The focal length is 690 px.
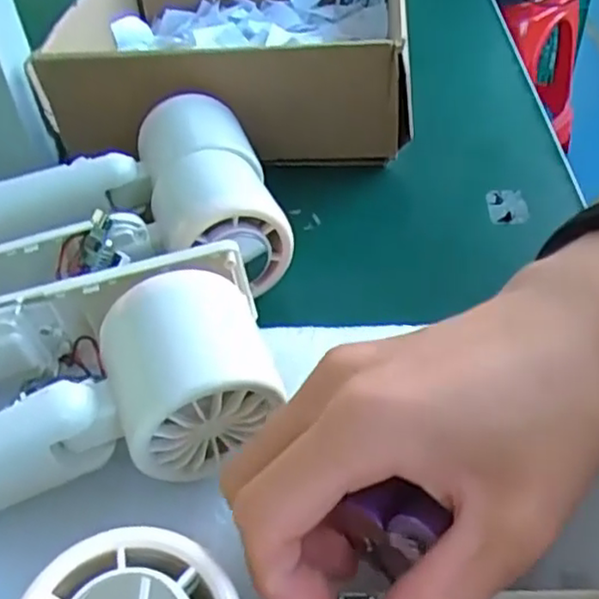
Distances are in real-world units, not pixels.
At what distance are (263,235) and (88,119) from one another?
0.152 meters

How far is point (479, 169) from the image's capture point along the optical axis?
0.390 metres

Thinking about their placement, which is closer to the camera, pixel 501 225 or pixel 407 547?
pixel 407 547

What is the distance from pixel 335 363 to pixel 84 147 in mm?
270

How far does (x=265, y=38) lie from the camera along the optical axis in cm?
45.1

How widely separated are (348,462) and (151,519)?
0.324 ft

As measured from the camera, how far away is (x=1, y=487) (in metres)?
0.233

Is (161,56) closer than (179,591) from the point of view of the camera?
No

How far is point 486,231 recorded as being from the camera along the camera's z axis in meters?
0.357

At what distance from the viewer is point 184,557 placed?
17.9 cm

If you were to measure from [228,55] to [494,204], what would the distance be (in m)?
0.161

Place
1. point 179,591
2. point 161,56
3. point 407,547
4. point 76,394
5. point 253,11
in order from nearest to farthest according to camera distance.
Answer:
point 179,591
point 407,547
point 76,394
point 161,56
point 253,11

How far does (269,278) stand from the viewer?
1.058ft

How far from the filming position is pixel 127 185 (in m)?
0.347

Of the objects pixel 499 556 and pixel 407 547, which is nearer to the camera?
pixel 499 556

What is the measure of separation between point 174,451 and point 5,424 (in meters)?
0.054

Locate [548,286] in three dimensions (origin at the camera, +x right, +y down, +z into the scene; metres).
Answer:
(0.079, -0.004, 0.216)

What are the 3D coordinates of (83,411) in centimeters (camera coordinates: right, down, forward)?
(-7.1, 3.7, 23.0)

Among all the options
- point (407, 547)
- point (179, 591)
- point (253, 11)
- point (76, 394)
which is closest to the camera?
point (179, 591)

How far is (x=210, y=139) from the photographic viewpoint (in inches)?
13.28

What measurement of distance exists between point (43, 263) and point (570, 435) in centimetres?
22.9

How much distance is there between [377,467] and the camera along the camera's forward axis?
175 mm

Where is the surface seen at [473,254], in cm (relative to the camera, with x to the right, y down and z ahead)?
(8.9, -2.3, 35.0)
